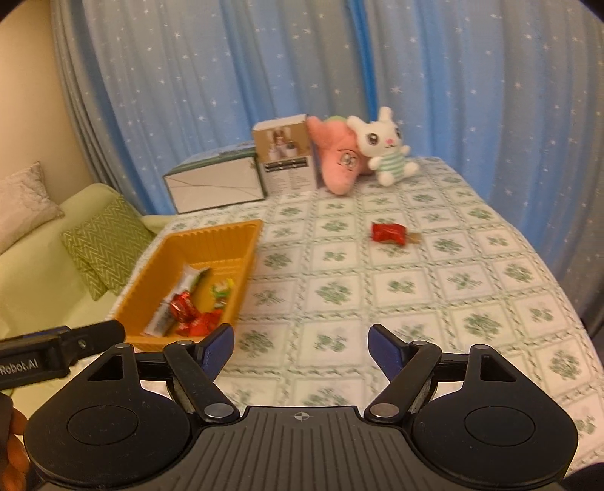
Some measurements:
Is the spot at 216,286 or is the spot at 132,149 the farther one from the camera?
the spot at 132,149
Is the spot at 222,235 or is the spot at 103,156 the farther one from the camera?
the spot at 103,156
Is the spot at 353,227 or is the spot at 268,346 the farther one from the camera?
the spot at 353,227
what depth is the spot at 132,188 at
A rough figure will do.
52 in
